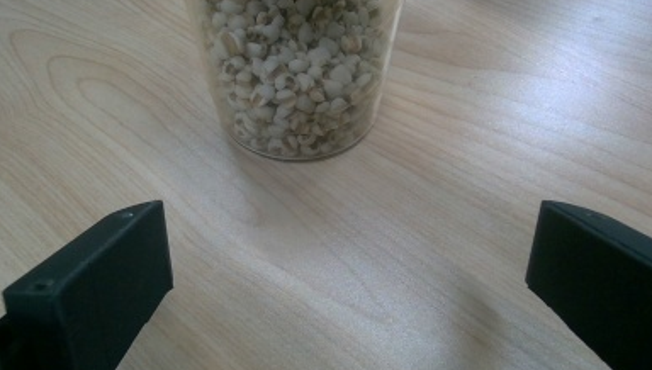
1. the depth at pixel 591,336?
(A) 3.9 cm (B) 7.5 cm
B
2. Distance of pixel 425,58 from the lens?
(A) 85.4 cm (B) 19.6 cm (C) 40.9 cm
B
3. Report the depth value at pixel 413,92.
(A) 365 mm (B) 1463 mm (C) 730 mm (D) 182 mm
D
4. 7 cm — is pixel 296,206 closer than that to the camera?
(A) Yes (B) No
B
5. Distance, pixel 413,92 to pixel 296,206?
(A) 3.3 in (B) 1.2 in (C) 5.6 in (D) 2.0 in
A
